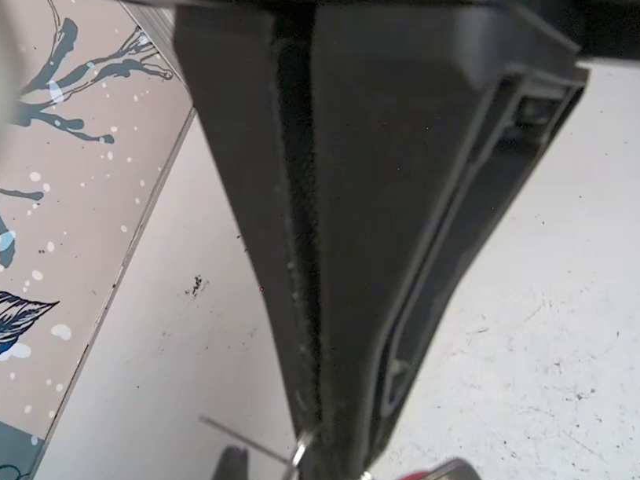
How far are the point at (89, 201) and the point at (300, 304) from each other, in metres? 0.726 m
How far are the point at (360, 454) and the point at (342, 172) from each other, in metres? 0.053 m
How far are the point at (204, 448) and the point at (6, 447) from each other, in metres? 0.273 m
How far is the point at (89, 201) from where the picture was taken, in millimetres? 731 mm
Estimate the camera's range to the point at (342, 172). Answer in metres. 0.068 m
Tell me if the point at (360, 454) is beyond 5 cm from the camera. Yes
